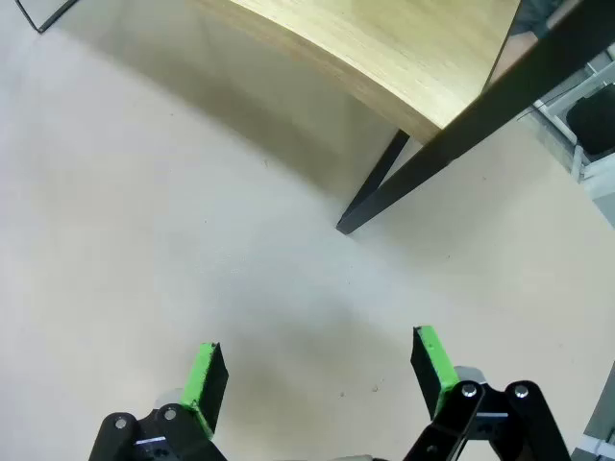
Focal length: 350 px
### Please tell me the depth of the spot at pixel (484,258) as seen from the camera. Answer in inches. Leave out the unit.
10.5

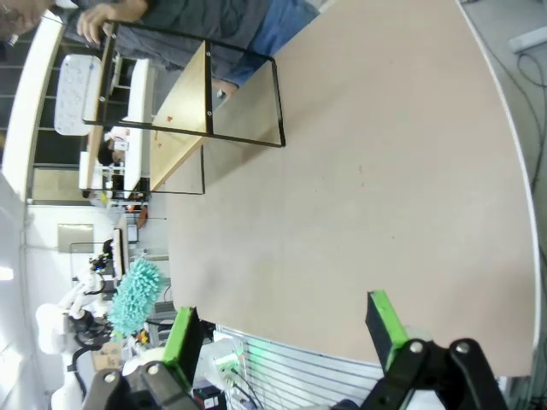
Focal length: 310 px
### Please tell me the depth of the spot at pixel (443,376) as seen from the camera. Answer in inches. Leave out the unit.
3.2

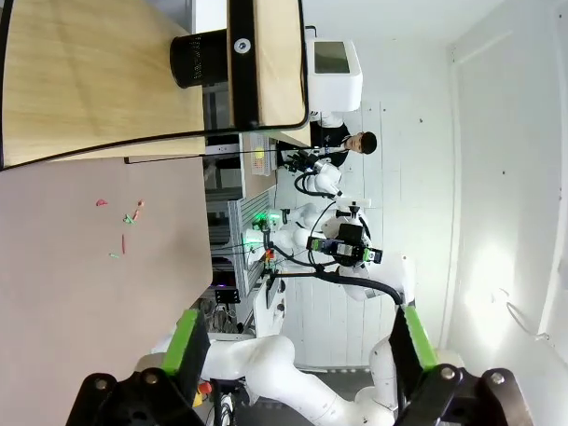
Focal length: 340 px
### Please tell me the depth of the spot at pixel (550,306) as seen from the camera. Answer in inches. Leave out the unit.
65.3

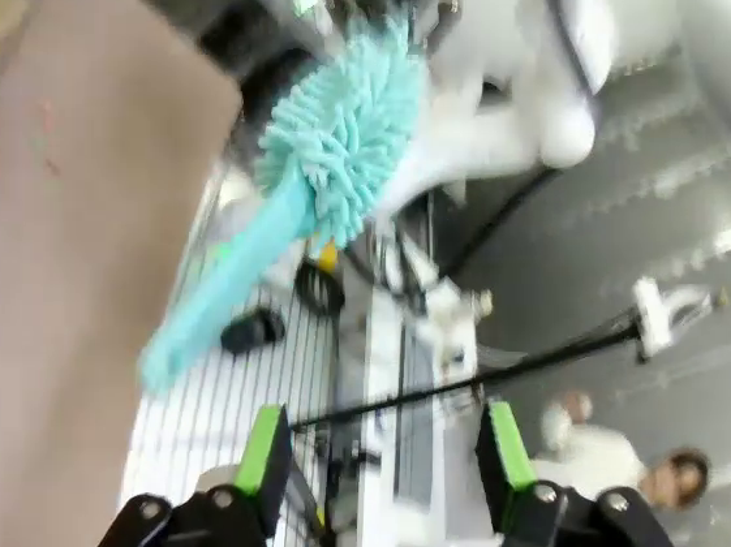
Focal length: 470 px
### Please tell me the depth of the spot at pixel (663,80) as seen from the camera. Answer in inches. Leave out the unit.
110.4

